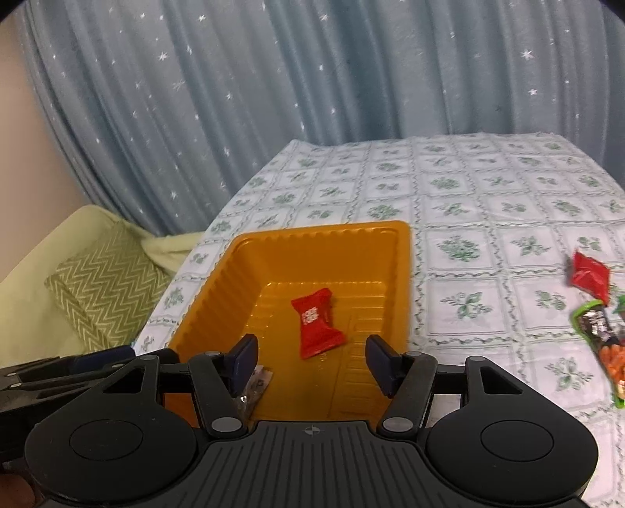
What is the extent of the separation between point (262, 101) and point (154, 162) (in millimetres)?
526

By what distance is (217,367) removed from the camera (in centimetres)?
9.3

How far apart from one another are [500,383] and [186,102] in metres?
0.968

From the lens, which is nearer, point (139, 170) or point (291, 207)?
point (291, 207)

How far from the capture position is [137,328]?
0.906 m

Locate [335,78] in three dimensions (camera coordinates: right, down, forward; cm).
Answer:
(6.3, -50.8, 65.2)

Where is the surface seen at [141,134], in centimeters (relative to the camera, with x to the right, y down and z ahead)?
(-64.2, -51.2, 87.5)

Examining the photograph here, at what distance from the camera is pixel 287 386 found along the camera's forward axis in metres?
0.264

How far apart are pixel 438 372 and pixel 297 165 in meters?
0.663

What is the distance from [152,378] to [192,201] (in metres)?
1.138

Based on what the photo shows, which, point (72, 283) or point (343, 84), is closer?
point (343, 84)

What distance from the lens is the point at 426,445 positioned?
49 millimetres

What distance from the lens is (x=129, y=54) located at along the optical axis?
0.652 meters

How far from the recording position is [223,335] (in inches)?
12.06

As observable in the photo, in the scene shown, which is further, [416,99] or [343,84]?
[343,84]

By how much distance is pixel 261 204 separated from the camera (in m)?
0.563

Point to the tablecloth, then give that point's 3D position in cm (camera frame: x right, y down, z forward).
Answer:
(461,203), at (22.7, -10.1, 39.4)

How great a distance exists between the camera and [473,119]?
618 mm
